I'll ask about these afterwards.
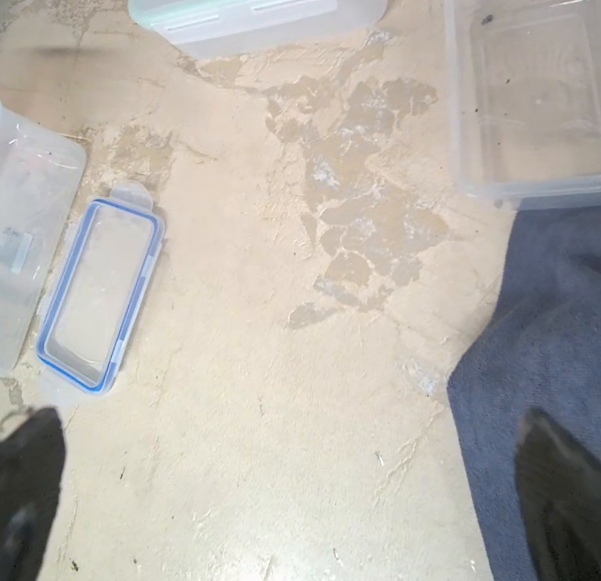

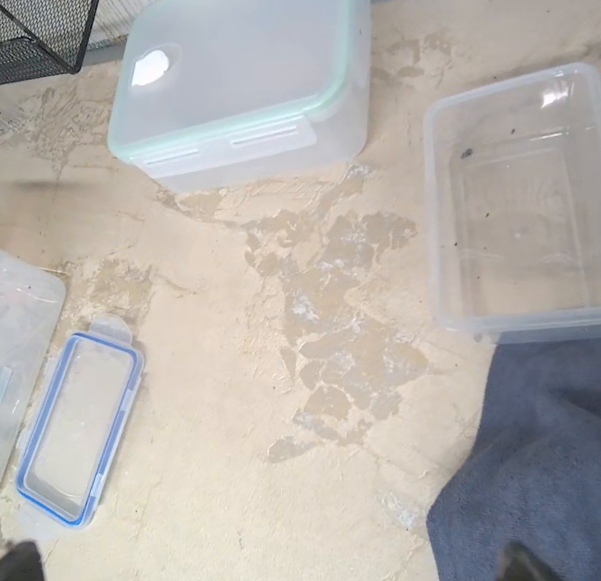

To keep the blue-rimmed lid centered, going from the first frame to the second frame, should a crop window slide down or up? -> down
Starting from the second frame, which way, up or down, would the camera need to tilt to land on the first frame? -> down
